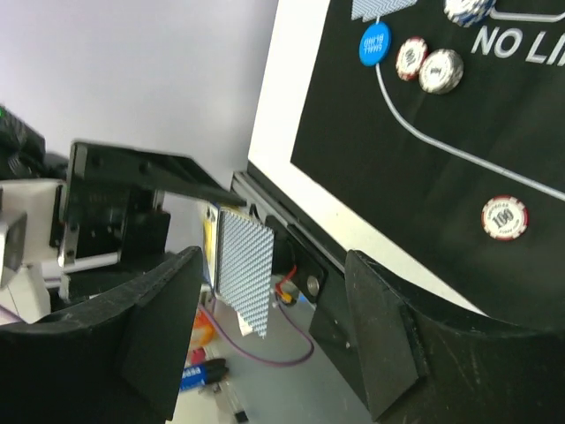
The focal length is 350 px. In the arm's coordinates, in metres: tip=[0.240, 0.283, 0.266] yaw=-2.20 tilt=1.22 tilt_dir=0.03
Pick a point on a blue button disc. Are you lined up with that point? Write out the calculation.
Blue button disc: pixel (375, 41)
Spot straight below the gripper: (552, 228)
Gap right in the picture ≈ -0.192 m
Gap up in the picture ≈ 0.224 m
Picture right, in the arm's axes = (cos(yaw), sin(yaw)) = (cos(-2.20), sin(-2.20)) = (-0.589, -0.808)
Picture up, in the arm's axes = (-sin(yaw), cos(yaw)) = (0.808, -0.589)
Move = gap right * picture right + gap up * picture up = -0.192 * (-0.589, -0.808) + 0.224 * (0.808, -0.589) = (0.294, 0.023) m
Goal = tip + move = (0.240, 0.283) + (0.294, 0.023) = (0.534, 0.306) m
Length of the move = sqrt(0.294^2 + 0.023^2) = 0.295 m
Lined up (within 0.02 m)? 0.295 >= 0.02, so no
